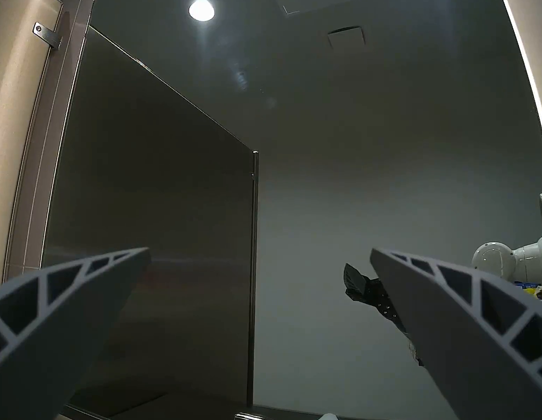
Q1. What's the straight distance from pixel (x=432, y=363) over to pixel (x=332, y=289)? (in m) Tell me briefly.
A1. The distance separating pixel (x=432, y=363) and pixel (x=332, y=289) is roughly 2.06 m.

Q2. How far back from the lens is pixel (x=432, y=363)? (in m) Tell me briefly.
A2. Pixel (x=432, y=363) lies at roughly 0.09 m from the camera.

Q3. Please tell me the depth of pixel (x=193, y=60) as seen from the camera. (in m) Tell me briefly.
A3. The distance from the camera to pixel (x=193, y=60) is 2.22 m.

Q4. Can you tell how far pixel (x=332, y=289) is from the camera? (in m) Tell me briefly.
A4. The depth of pixel (x=332, y=289) is 2.08 m.

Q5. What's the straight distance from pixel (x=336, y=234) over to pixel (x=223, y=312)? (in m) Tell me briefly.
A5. The distance from pixel (x=336, y=234) to pixel (x=223, y=312) is 1.05 m.

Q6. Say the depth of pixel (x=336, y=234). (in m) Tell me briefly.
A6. From the viewpoint of this photo, pixel (x=336, y=234) is 2.11 m away.

